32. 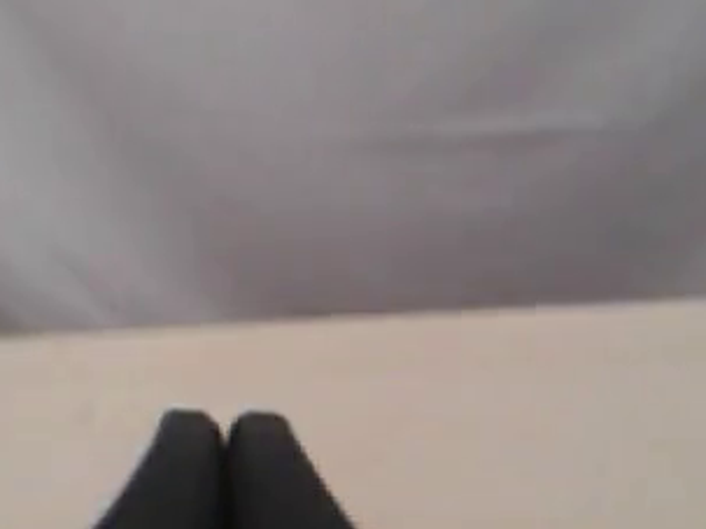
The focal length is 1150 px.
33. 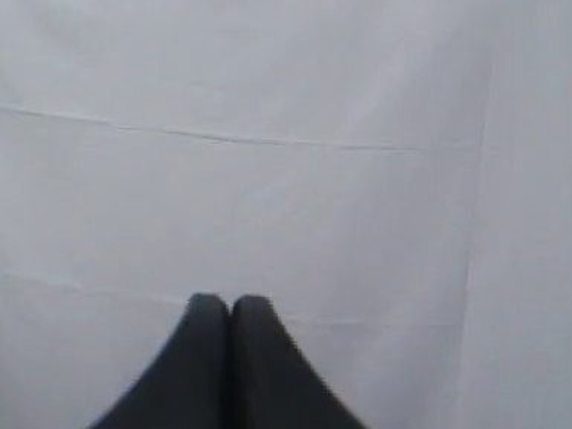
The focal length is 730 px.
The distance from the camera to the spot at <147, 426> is 3.0 inches.
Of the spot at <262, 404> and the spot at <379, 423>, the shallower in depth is the spot at <262, 404>.
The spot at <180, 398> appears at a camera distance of 3.3 inches.
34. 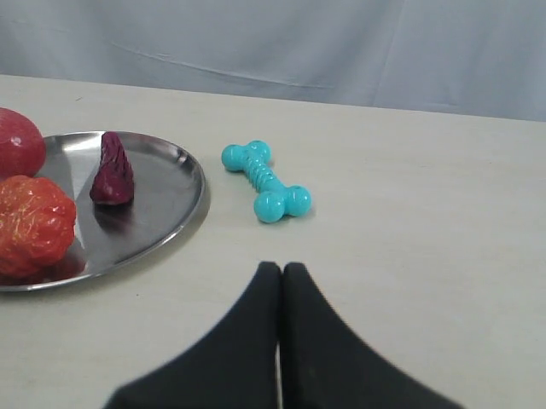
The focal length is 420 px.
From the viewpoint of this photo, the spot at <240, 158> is 18.6 inches away.
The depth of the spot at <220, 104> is 26.1 inches.
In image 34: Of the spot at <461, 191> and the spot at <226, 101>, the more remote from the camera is the spot at <226, 101>.
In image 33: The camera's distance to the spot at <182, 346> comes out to 3.9 inches.
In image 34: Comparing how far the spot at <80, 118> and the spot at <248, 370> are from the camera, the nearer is the spot at <248, 370>.
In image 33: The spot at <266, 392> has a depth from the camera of 3.4 inches.
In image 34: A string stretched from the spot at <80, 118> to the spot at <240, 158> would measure 11.1 inches.
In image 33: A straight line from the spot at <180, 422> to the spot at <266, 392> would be 0.5 inches long.
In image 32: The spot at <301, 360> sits 25.9 inches from the camera.
